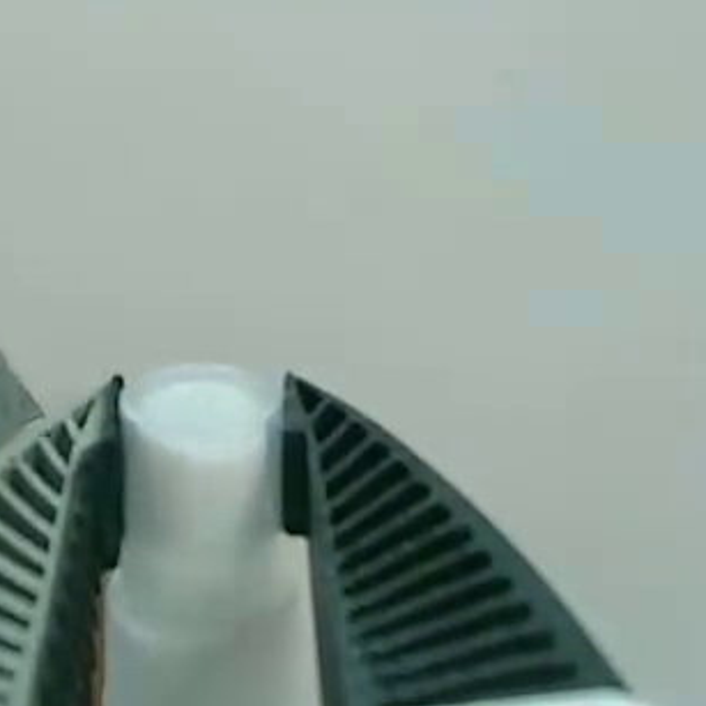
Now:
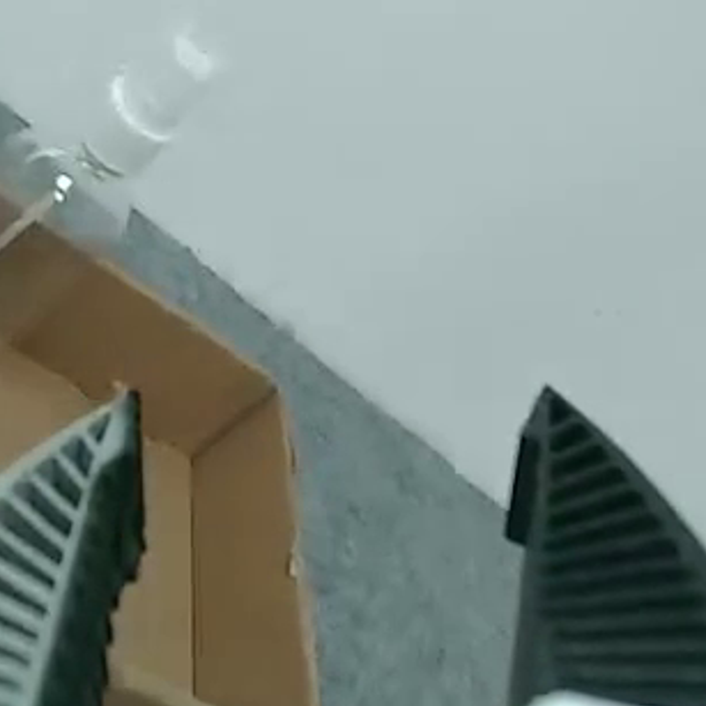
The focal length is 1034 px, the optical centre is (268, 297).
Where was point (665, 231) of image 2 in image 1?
hidden
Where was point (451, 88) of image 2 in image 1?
hidden
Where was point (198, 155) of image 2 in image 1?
hidden
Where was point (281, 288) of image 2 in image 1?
hidden
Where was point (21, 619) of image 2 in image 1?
on the gripper
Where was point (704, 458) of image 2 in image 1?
out of view
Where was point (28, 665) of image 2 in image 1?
on the gripper
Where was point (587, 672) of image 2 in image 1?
on the gripper
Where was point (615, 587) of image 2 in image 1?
on the gripper
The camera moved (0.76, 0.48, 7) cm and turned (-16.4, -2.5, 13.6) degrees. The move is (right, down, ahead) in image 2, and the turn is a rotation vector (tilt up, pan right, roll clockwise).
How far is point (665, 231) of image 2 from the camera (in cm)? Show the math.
Same point in image 1: hidden, so can't triangulate
Depth by eye ≈ 59.6 cm
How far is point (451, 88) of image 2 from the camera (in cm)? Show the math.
Same point in image 1: hidden, so can't triangulate
Depth by eye ≈ 55.8 cm
